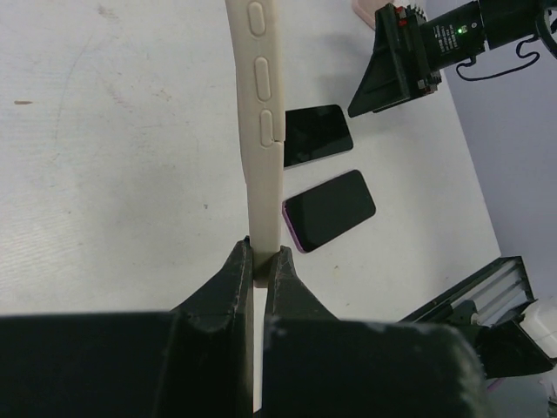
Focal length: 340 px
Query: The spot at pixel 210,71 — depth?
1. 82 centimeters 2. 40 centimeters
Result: 2
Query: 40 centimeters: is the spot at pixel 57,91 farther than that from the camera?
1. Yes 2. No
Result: 2
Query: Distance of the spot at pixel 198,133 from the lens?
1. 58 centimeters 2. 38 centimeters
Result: 2
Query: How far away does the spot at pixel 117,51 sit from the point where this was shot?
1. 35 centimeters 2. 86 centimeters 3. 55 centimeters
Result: 1
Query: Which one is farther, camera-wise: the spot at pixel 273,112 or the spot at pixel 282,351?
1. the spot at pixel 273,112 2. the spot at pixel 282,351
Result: 1
